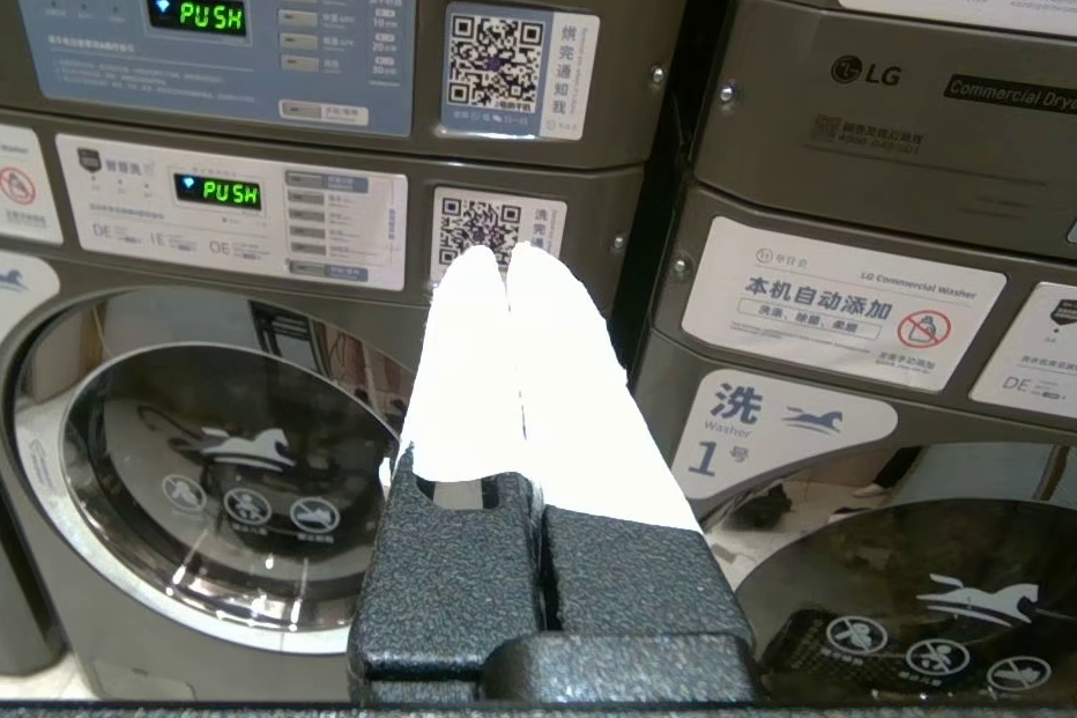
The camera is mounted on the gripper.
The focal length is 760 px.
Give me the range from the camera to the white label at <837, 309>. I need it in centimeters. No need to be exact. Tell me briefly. The distance between the lens and the white label at <837, 309> is 54cm.
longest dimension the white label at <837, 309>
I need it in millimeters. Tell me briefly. The overall length of the white label at <837, 309> works out to 191mm.
